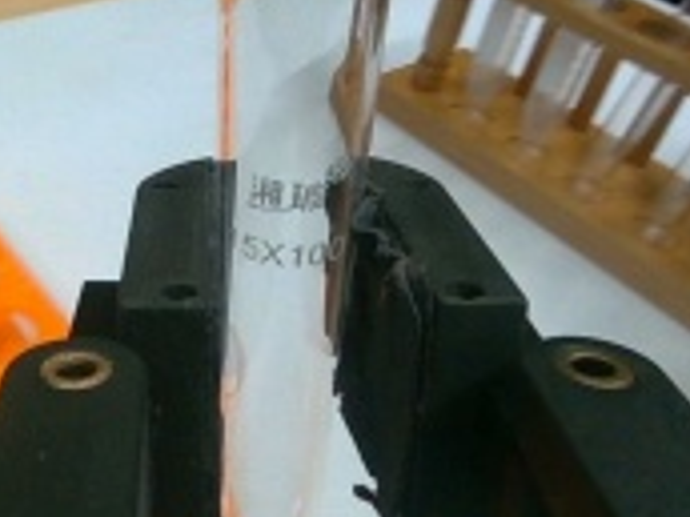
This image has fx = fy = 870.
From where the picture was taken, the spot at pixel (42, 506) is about 55 mm away.
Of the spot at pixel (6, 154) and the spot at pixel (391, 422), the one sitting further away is the spot at pixel (6, 154).
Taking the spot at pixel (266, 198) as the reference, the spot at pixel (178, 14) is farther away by 363 mm.
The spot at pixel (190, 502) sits 85 mm from the camera.
